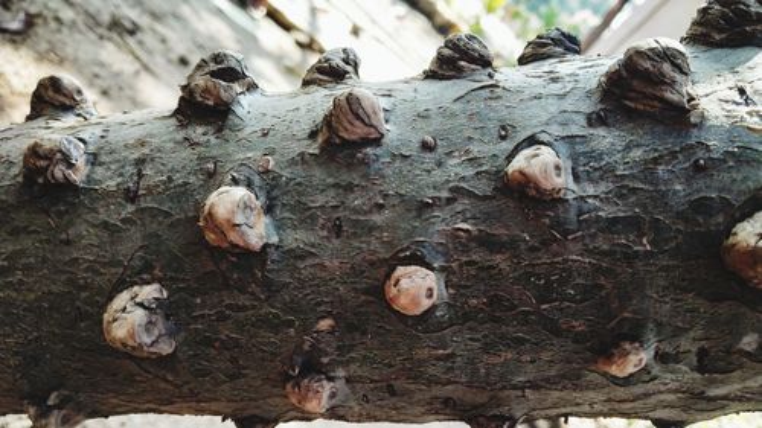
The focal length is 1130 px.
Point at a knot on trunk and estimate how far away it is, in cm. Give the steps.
Position in the image: (654, 79)
Endpoints: (614, 63), (697, 99)
Span in pixels = √((697 − 614)² + (99 − 63)²) = 90 px
Physical span ≈ 2.9 cm
Depth = focal length × physical span ÷ span in pixels = 1130 × 2.9 ÷ 90 = 36.4 cm
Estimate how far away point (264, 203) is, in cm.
38.4
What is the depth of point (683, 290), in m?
0.360
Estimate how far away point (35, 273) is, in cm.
41.0
